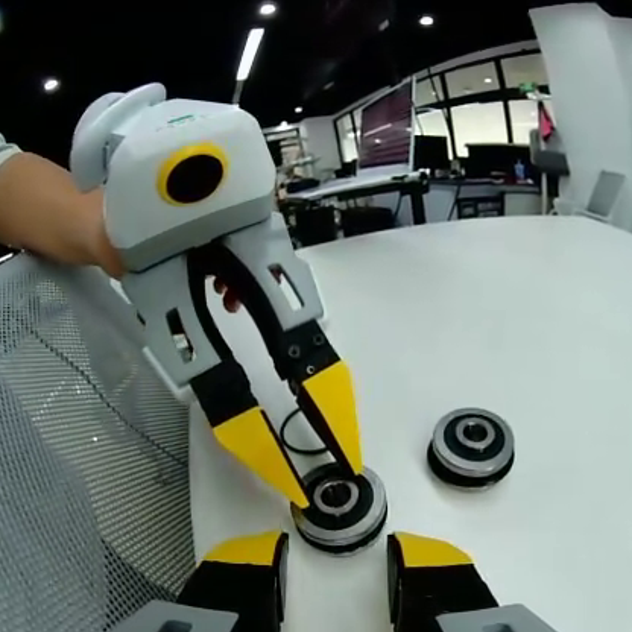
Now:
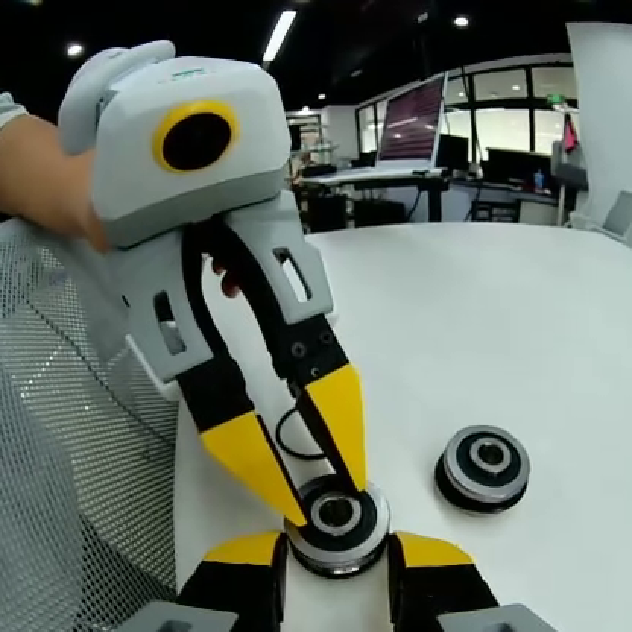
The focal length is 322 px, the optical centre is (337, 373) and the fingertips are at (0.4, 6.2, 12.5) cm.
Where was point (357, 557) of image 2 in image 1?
[356, 533]
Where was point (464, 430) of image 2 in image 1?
[450, 414]
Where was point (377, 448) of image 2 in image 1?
[371, 435]
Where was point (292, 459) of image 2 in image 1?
[297, 454]
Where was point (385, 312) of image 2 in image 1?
[373, 313]
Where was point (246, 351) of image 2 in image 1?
[249, 356]
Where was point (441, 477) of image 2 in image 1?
[431, 457]
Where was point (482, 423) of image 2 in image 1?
[467, 406]
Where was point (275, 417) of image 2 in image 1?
[279, 415]
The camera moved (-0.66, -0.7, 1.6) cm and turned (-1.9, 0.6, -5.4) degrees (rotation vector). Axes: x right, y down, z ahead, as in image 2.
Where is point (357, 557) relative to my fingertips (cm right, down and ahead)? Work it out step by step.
Same point in image 1: (356, 533)
Lens distortion: too large to triangulate
Depth ~ 10.3 cm
Right of the camera ~ 0.7 cm
Down from the camera ~ 6.7 cm
Offset = (right, down, depth) - fingertips = (0.7, 6.7, 10.3) - (0.4, 6.2, 12.5) = (0.3, 0.5, -2.2) cm
Between the fingers? yes
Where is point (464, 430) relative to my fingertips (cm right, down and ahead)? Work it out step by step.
Same point in image 1: (450, 414)
Lens distortion: too large to triangulate
Depth ~ 14.5 cm
Right of the camera ~ 6.1 cm
Down from the camera ~ 2.7 cm
Offset = (right, down, depth) - fingertips = (6.1, 2.7, 14.5) - (0.4, 6.2, 12.5) = (5.7, -3.5, 2.0) cm
Between the fingers? no
